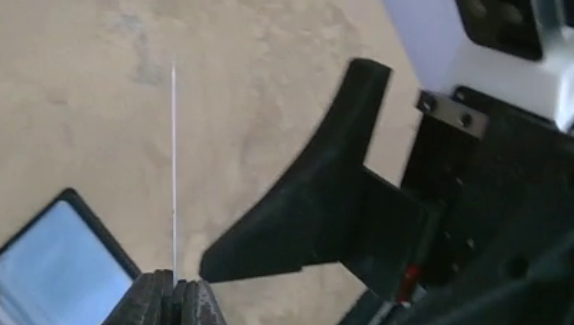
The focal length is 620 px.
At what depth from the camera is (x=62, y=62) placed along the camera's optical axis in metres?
0.379

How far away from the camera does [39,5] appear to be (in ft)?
1.238

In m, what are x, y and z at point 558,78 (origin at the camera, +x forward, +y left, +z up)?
(0.235, -0.096, 0.030)

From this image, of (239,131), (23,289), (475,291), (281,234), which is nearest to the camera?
(475,291)

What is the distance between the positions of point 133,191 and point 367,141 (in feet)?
0.580

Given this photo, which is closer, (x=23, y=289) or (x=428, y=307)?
(x=428, y=307)

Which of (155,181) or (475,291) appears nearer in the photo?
(475,291)

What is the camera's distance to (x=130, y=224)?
1.267 feet

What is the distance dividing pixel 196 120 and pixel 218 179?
0.151ft

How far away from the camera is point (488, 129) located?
24.5cm

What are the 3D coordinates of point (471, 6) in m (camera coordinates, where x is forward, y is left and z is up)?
(0.247, -0.069, 0.059)

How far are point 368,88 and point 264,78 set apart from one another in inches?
9.89

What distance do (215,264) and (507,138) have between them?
4.96 inches

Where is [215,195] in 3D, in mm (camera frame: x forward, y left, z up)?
(446, 54, -24)

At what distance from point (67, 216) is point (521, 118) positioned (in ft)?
0.799

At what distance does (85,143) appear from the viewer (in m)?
0.376

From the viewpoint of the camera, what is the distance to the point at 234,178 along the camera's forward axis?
466mm

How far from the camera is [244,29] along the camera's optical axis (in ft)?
1.702

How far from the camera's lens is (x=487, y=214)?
0.790 feet

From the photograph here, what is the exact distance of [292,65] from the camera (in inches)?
21.87

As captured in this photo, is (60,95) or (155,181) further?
(155,181)

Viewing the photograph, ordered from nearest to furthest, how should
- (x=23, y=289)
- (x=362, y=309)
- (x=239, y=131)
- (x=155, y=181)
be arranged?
(x=23, y=289) < (x=155, y=181) < (x=239, y=131) < (x=362, y=309)

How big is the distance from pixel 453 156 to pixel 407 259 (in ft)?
0.157
